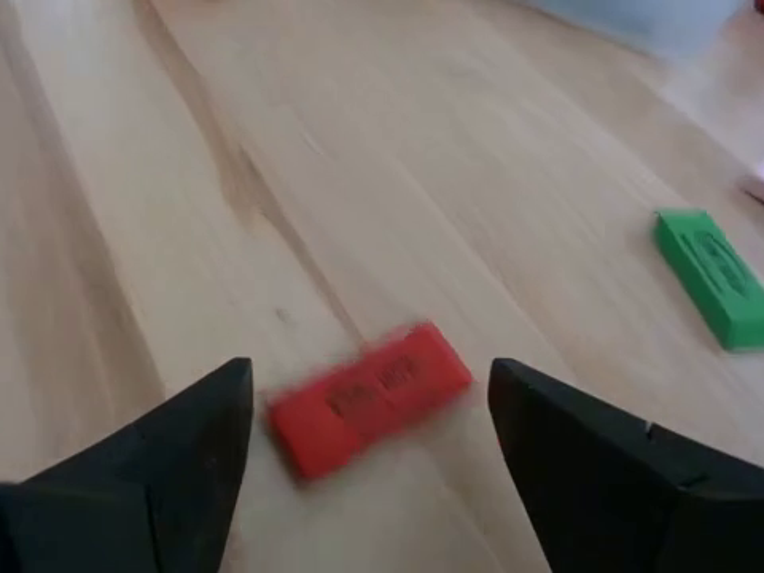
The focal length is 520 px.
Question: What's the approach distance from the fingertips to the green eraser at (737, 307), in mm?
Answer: Only counting the approach direction, the green eraser at (737, 307) is forward of the fingertip plane by 45 mm.

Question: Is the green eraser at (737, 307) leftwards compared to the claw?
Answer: No.

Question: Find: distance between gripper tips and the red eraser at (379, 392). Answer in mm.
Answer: Right now, the red eraser at (379, 392) is 8 mm from the gripper tips.

